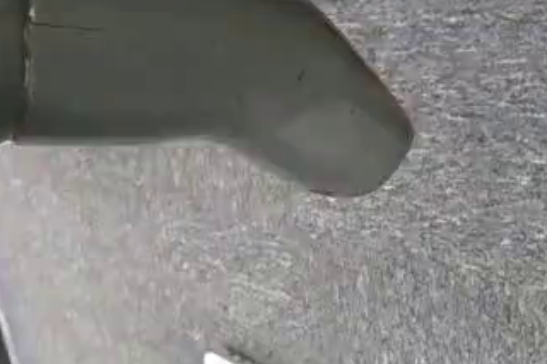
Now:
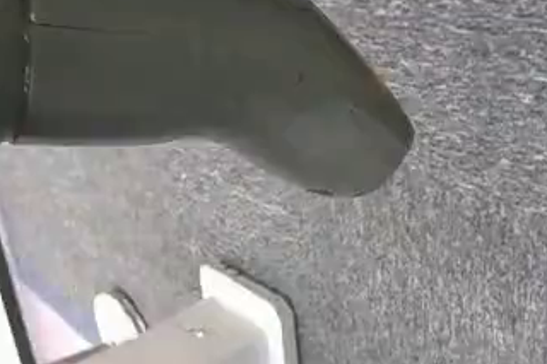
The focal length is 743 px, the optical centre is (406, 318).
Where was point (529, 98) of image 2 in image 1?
[526, 180]
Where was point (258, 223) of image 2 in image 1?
[262, 309]
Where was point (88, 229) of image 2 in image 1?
[90, 321]
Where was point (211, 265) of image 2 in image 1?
[215, 352]
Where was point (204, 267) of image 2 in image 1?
[208, 354]
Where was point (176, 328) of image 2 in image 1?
out of view
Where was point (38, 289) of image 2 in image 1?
out of view
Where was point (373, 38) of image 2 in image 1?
hidden
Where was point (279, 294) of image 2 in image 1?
out of view
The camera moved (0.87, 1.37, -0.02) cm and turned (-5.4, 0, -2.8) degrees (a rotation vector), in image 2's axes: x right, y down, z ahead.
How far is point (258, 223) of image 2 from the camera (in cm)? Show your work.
Same point in image 1: (262, 309)
Lens distortion: small
With the camera's turn undone = (262, 309) rotated by (5.4, 0, 2.8) degrees = (263, 232)
Parallax in y = 232 - 223 = 9 px, too small to triangulate
Depth by eye ~ 112.9 cm
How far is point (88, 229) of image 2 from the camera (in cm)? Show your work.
Same point in image 1: (90, 321)
Lens distortion: small
With the camera's turn undone = (90, 321) rotated by (5.4, 0, 2.8) degrees = (90, 235)
Parallax in y = 235 - 229 = 6 px, too small to triangulate
Depth by eye ~ 164.0 cm
